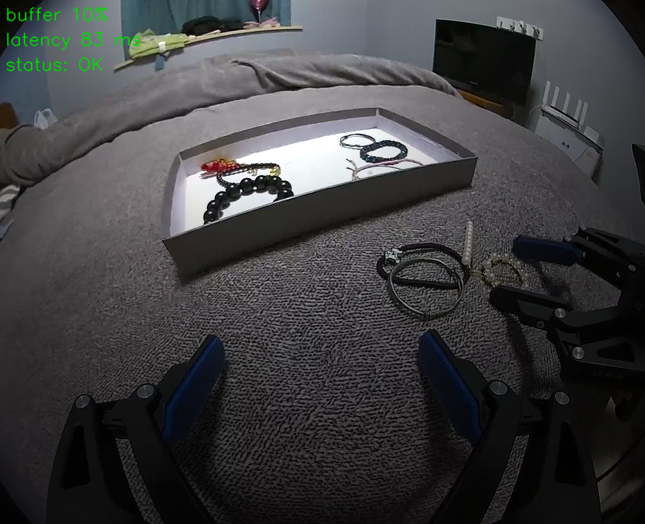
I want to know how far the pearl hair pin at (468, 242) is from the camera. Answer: 171 mm
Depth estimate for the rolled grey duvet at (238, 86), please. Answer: 575 mm
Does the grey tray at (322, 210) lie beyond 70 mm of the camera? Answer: yes
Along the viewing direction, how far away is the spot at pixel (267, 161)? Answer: 288 mm
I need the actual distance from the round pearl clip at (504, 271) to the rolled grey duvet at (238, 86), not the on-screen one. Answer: 753 mm
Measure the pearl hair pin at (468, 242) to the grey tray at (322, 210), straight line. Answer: 112 mm
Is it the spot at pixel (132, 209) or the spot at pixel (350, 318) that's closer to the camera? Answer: the spot at pixel (350, 318)
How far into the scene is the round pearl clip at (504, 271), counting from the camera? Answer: 154 mm
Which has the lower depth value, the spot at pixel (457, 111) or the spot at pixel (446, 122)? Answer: the spot at pixel (446, 122)
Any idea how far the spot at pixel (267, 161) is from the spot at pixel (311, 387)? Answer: 259 mm
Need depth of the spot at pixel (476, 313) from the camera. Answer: 134 mm
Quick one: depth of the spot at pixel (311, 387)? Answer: 111 mm
